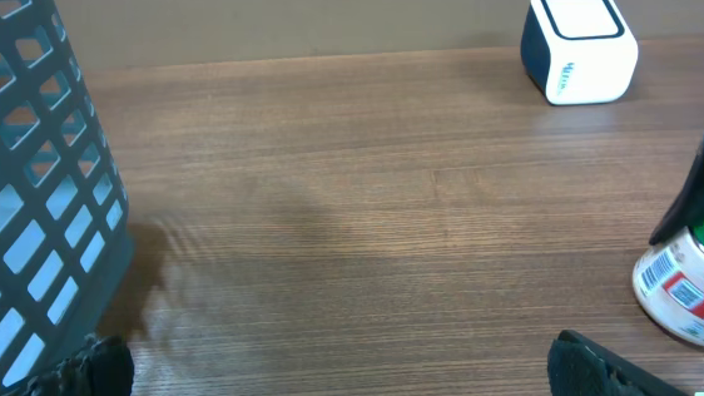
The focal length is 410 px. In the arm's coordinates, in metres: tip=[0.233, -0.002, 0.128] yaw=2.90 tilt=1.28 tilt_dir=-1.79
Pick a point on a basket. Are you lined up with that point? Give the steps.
Basket: at (36, 247)
Going straight down, the gripper lands: below the image
Offset right in the image ≈ -0.158 m
Offset up in the image ≈ 0.091 m
Image right, in the arm's axes = (cos(yaw), sin(yaw)) = (cos(2.90), sin(2.90)) = (-0.971, 0.239)
Image up, in the arm's axes = (-sin(yaw), cos(yaw)) = (-0.239, -0.971)
Move = offset right * image right + offset up * image up = -0.158 * (-0.971, 0.239) + 0.091 * (-0.239, -0.971) = (0.132, -0.126) m
Goal = tip + move = (0.233, -0.002) + (0.132, -0.126) = (0.365, -0.128) m
Distance to move = sqrt(0.132^2 + (-0.126)^2) = 0.182 m
Lined up (within 0.02 m)? 0.182 >= 0.02, so no
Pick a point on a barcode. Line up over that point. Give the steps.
Barcode: at (658, 273)
Going straight down, the gripper lands: below the image
Offset right in the image ≈ 0.179 m
Offset up in the image ≈ 0.104 m
Image right, in the arm's axes = (cos(yaw), sin(yaw)) = (cos(2.90), sin(2.90)) = (-0.971, 0.239)
Image up, in the arm's axes = (-sin(yaw), cos(yaw)) = (-0.239, -0.971)
Move = offset right * image right + offset up * image up = 0.179 * (-0.971, 0.239) + 0.104 * (-0.239, -0.971) = (-0.199, -0.058) m
Goal = tip + move = (0.233, -0.002) + (-0.199, -0.058) = (0.034, -0.060) m
Distance to move = sqrt((-0.199)^2 + (-0.058)^2) = 0.207 m
Lined up before the move (within 0.02 m)? 0.207 >= 0.02, so no
